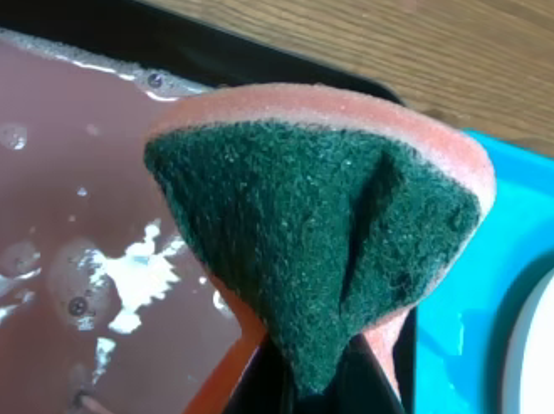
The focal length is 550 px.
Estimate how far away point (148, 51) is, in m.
0.206
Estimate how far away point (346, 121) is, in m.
0.077
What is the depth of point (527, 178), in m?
0.312
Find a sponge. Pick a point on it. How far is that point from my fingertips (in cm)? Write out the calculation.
Where the fingertips would meet: at (305, 355), depth ~ 9.5 cm
Sponge: at (329, 191), depth ~ 7.7 cm
Ahead = object depth - fingertip depth = 7.7 - 9.5 = -1.8 cm
Right of the fingertips ~ 0.4 cm
Down from the fingertips ~ -3.0 cm
Total distance = sqrt(ahead**2 + right**2 + down**2) = sqrt((-1.8)**2 + 0.4**2 + (-3.0)**2) = 3.5 cm
